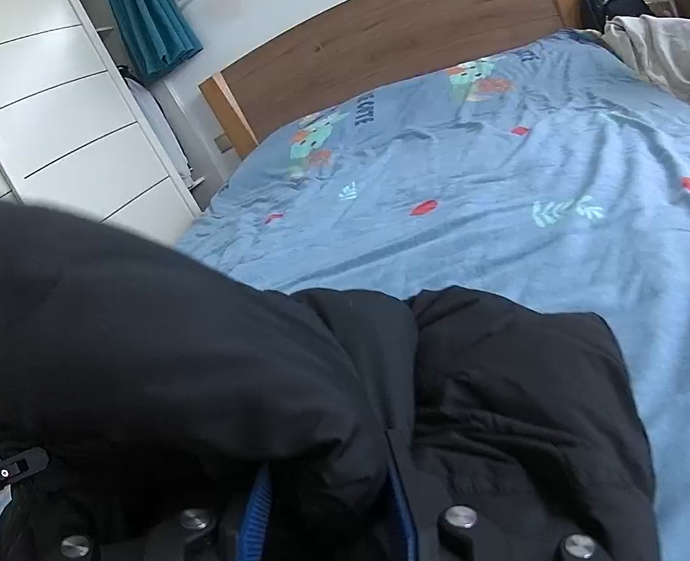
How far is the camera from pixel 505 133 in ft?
2.24

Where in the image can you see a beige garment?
(656, 50)

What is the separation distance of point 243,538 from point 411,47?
1.56 m

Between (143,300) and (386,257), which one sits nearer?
(143,300)

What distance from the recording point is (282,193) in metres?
1.05

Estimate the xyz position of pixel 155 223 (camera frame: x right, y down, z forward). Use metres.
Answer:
(-0.764, -0.249, 1.519)

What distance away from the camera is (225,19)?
1453mm

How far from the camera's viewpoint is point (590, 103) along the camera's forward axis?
26.84 inches

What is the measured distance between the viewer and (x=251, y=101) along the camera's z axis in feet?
5.24

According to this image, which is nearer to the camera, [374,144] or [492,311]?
[492,311]

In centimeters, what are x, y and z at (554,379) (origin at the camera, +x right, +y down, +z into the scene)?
(8.2, 3.6, 14.0)

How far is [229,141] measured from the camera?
180.9 cm

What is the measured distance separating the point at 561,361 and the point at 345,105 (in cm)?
135.1

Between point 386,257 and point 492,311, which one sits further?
point 386,257

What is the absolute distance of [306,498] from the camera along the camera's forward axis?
95 mm

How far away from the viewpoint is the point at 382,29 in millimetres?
1303

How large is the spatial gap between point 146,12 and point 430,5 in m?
1.20

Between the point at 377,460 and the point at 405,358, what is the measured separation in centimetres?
7.9
